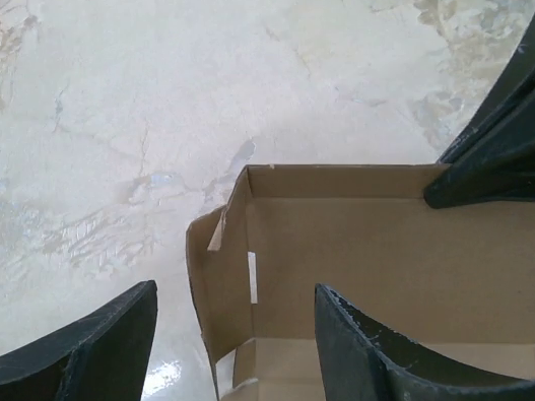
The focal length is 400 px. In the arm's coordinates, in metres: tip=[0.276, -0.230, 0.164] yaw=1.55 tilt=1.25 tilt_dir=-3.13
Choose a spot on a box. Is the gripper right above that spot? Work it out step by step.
Box: pixel (474, 280)
Where the gripper would land: (259, 343)
Offset right in the image ≈ 0.128 m
Offset up in the image ≈ 0.026 m
Image right, in the arm's axes = (cos(yaw), sin(yaw)) = (cos(1.55), sin(1.55)) = (0.021, 1.000)
Image up, in the arm's axes = (-sin(yaw), cos(yaw)) = (-1.000, 0.021)
Move = offset right * image right + offset up * image up = 0.128 * (0.021, 1.000) + 0.026 * (-1.000, 0.021) = (-0.023, 0.129) m
Target = tip + move = (0.276, -0.230) + (-0.023, 0.129) = (0.253, -0.101) m
Length of the move = sqrt((-0.023)^2 + 0.129^2) = 0.131 m
Lined up (within 0.02 m)? 0.131 >= 0.02, so no
